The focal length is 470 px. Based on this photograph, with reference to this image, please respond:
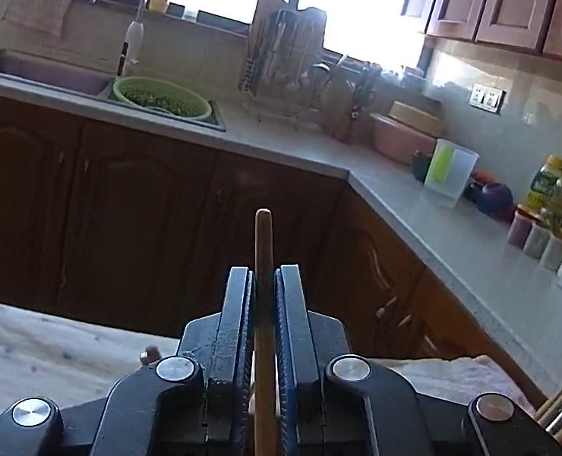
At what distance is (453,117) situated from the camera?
173.5 cm

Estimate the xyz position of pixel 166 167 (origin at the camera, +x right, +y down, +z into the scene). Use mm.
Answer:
(-290, -151, 1160)

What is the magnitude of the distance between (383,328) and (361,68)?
0.970 meters

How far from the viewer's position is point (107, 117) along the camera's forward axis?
3.510ft

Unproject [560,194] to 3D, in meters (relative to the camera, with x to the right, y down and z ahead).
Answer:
(0.742, -0.063, 1.084)

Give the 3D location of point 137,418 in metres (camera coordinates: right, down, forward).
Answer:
(-0.021, 0.030, 0.066)

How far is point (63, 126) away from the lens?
1.054 meters

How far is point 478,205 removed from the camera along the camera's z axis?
51.54 inches

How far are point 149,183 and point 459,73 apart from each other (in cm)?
129.8

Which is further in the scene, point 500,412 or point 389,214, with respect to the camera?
point 389,214

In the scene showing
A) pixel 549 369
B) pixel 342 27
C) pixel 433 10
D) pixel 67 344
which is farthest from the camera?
pixel 342 27

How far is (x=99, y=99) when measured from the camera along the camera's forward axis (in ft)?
3.685

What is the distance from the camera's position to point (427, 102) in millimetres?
1835

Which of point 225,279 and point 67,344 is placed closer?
point 67,344

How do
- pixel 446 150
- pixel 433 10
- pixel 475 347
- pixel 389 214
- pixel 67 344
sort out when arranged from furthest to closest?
pixel 433 10 > pixel 446 150 > pixel 389 214 > pixel 475 347 > pixel 67 344

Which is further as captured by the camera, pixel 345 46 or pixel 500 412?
pixel 345 46

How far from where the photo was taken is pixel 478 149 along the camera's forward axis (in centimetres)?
154.6

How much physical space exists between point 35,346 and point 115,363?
3.12 inches

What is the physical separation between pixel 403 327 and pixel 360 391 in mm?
870

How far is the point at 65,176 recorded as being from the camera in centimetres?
111.1

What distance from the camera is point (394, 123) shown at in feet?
5.201

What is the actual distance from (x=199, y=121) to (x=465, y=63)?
1126 mm

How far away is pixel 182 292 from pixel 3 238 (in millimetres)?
540
